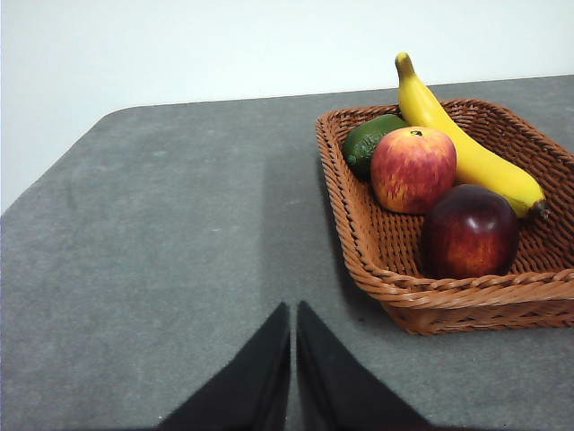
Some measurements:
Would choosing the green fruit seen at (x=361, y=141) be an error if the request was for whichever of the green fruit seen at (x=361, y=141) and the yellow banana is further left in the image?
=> No.
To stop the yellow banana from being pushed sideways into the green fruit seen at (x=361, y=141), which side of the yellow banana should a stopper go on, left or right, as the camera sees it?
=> Left.
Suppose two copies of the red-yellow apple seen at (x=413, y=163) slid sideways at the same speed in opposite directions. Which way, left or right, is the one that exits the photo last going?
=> Left.
